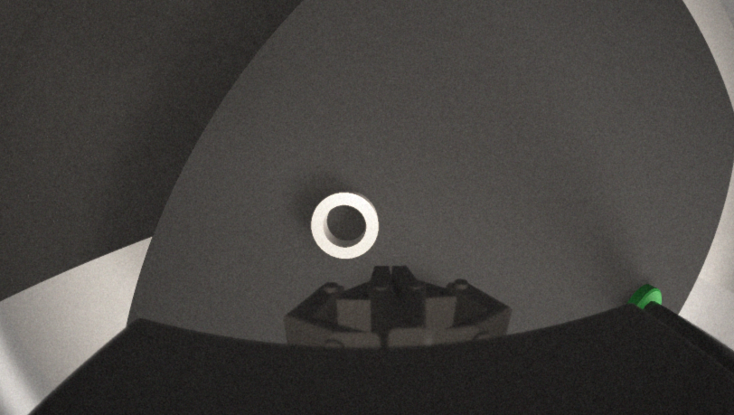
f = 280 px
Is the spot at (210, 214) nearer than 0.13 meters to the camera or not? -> no
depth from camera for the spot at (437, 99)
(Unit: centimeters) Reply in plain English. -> The depth of the spot at (437, 99) is 20.4 centimeters.
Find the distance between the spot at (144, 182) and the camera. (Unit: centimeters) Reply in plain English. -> Along the camera's viewing axis, the spot at (144, 182) is 61.2 centimeters out.
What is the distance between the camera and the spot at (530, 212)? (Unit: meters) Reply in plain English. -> The spot at (530, 212) has a depth from the camera of 0.217 meters.
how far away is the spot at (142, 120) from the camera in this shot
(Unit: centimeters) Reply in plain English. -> The range from the camera to the spot at (142, 120) is 47.5 centimeters.
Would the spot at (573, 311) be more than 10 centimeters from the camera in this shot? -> yes
